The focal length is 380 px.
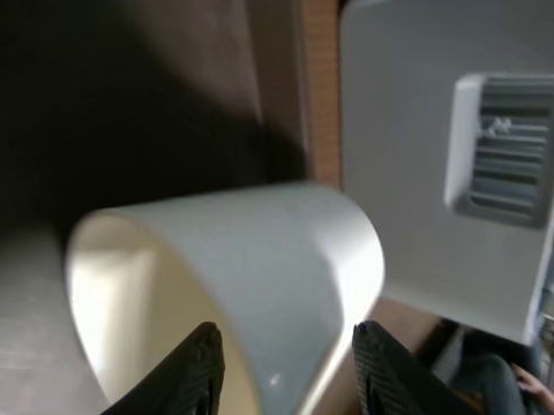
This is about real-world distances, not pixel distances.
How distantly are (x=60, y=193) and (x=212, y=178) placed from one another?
0.174 ft

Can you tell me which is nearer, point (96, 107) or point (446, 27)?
point (96, 107)

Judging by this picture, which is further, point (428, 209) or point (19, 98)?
point (428, 209)

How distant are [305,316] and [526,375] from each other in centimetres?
203.0

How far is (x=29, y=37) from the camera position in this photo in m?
0.093

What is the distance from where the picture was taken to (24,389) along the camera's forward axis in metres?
0.111

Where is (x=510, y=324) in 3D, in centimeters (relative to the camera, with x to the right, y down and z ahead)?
(11.2, 5.6, 17.6)

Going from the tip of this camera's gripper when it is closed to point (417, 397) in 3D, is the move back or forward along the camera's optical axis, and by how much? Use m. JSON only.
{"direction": "back", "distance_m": 0.036}

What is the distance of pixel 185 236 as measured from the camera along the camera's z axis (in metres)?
0.083

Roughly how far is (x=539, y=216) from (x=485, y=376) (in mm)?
1640

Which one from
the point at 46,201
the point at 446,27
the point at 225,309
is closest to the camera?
the point at 225,309

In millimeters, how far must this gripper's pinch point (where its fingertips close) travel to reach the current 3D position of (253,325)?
20

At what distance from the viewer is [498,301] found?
6.92 inches

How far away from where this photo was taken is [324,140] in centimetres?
19.2

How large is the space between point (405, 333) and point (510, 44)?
10.57 inches

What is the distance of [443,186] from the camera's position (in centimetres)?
17.3

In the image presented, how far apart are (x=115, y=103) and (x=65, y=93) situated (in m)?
0.014

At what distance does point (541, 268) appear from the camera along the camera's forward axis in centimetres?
15.8

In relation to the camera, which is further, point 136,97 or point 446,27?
point 446,27

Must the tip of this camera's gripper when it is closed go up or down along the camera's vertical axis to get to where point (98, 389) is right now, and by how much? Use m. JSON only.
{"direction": "down", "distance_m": 0.028}

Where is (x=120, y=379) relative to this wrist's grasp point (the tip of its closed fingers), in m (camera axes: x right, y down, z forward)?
(-0.052, 0.022, 0.027)

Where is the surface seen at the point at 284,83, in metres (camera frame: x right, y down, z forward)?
(0.003, -0.053, 0.159)

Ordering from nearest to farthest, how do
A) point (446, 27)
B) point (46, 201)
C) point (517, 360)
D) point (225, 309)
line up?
point (225, 309)
point (46, 201)
point (446, 27)
point (517, 360)

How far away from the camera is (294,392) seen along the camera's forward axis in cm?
8.2

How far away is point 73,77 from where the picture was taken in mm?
102

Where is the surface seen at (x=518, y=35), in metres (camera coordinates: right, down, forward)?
(0.089, -0.064, 0.135)

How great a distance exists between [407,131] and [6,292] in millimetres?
165
